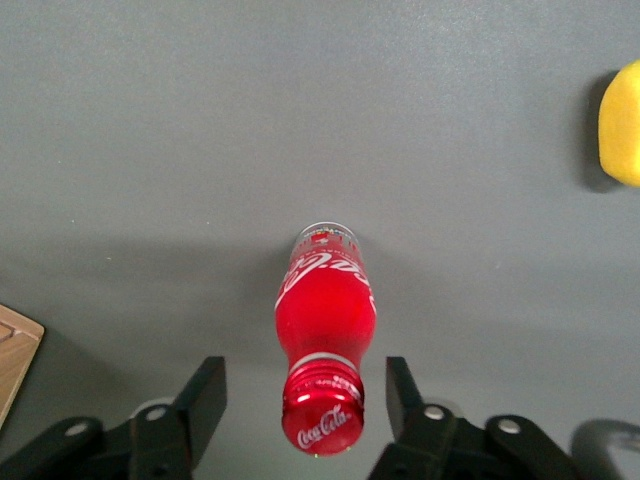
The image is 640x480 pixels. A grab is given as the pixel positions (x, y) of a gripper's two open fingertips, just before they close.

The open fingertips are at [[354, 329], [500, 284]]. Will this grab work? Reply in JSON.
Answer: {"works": false, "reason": "finger_hits_object"}

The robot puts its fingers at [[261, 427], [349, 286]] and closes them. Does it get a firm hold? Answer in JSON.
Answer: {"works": true}

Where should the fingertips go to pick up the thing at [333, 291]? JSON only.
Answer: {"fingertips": [[235, 382], [403, 327]]}

